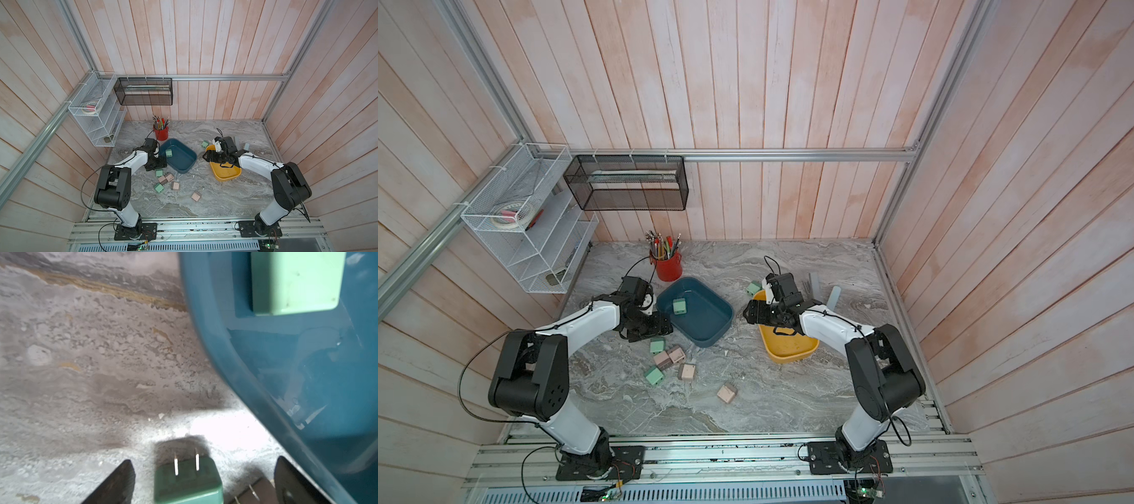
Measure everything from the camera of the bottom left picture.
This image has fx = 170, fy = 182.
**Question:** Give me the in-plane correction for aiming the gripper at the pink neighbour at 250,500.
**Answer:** 35mm right / 59mm down.

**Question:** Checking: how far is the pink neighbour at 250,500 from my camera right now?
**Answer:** About 133mm.

